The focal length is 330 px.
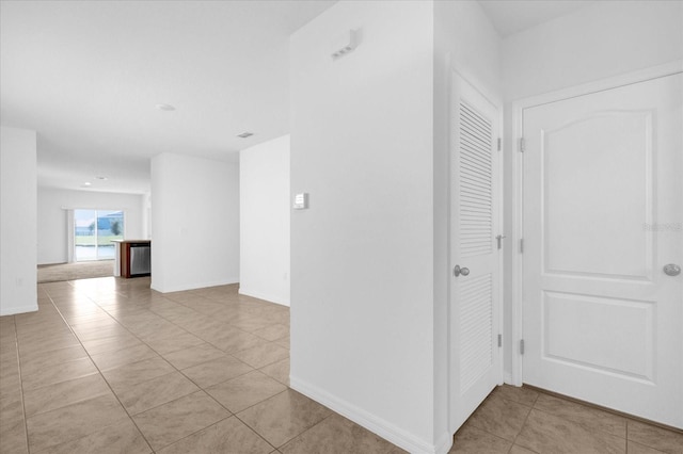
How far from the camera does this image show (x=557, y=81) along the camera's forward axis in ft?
7.73

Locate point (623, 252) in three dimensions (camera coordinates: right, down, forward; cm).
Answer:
(182, 16, 210)

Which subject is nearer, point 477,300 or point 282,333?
point 477,300

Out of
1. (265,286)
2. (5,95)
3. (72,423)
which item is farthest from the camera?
(265,286)

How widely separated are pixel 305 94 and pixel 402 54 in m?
0.85

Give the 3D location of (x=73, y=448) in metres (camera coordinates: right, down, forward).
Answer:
(-1.50, 1.24, 1.82)

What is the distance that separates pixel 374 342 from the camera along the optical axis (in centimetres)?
195

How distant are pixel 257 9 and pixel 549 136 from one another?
225cm

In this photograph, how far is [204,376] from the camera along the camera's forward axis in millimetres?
2709

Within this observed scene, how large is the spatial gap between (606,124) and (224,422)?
3.15 meters

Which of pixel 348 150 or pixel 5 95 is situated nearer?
pixel 348 150

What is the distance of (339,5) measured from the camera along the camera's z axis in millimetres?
2146

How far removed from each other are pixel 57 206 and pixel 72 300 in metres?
8.16

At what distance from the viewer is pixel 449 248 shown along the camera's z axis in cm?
181

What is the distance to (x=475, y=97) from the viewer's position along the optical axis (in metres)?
2.14

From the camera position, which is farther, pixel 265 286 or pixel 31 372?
pixel 265 286

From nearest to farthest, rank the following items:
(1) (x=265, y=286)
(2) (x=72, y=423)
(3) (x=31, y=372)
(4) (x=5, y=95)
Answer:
(2) (x=72, y=423) → (3) (x=31, y=372) → (4) (x=5, y=95) → (1) (x=265, y=286)

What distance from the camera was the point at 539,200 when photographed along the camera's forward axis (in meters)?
2.43

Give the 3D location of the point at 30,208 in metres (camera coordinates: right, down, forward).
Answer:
(-4.62, -0.28, 4.85)

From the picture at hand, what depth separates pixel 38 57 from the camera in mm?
2752

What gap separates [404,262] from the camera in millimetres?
1809

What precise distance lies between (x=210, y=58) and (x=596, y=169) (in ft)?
10.2

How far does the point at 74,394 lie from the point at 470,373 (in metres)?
2.83
